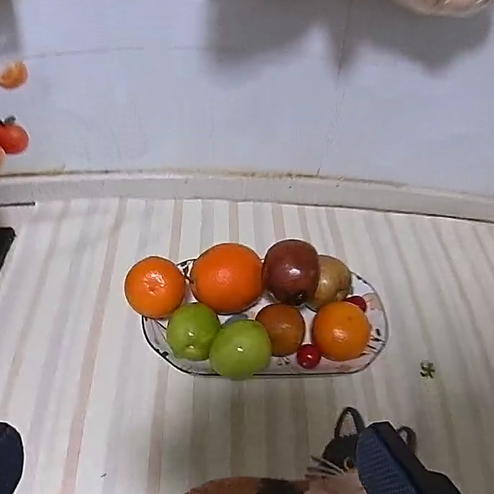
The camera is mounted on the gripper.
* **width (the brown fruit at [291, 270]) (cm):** 5.6
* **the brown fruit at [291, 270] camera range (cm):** 42.6
